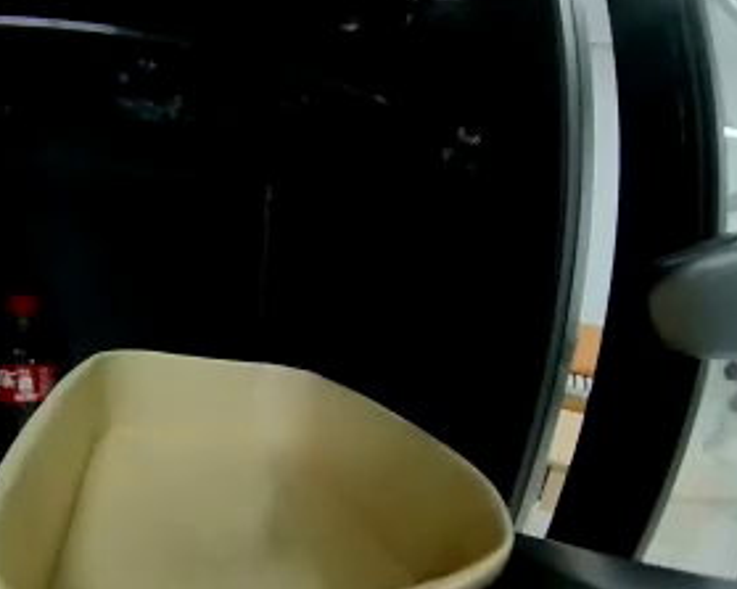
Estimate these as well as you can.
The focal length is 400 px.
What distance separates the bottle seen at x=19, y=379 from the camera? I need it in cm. 23.4 centimetres.
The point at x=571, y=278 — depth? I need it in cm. 20.5 centimetres.
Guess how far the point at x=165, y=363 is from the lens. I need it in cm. 16.6 centimetres.
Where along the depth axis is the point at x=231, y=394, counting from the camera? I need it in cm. 18.0 centimetres.
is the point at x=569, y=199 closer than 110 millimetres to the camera Nope.
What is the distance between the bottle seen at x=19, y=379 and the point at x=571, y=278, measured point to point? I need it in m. 0.386 metres.
